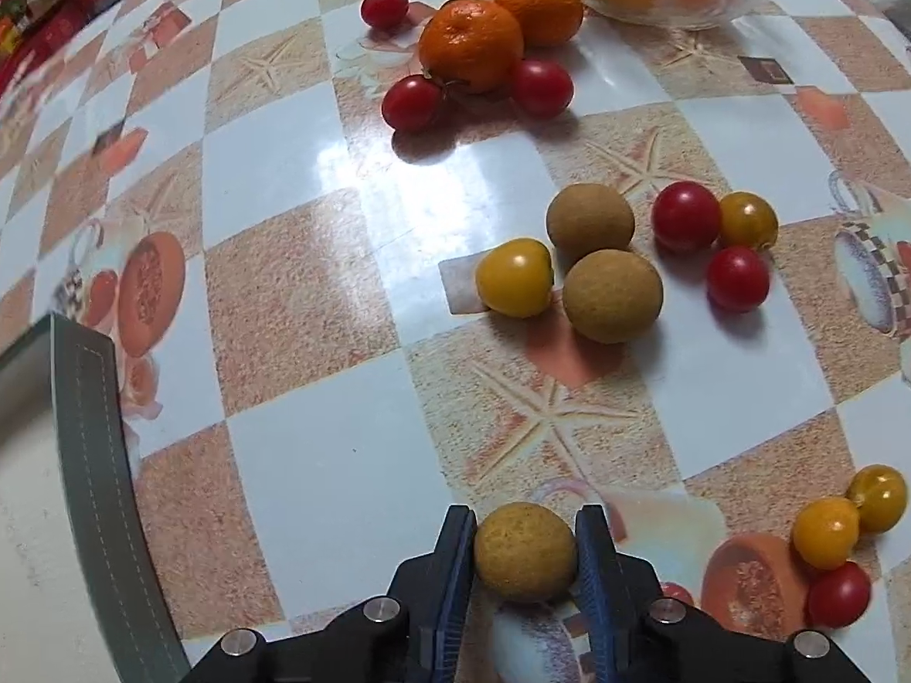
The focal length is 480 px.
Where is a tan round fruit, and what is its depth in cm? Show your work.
Pixel: (613, 289)
Edges: (563, 287), (661, 306)
Span in pixels = sqrt((661 - 563)^2 + (306 - 287)^2) = 100 px
Physical span ≈ 2.6 cm
Depth = focal length * physical span / span in pixels = 480 * 2.6 / 100 = 12.5 cm
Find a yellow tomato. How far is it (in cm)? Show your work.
Pixel: (514, 275)
Edges: (475, 278), (553, 278)
Span in pixels = 553 - 475 = 78 px
Physical span ≈ 2.1 cm
Depth = focal length * physical span / span in pixels = 480 * 2.1 / 78 = 12.9 cm
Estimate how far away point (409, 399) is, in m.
0.133
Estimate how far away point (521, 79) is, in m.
0.137
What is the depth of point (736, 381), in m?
0.137
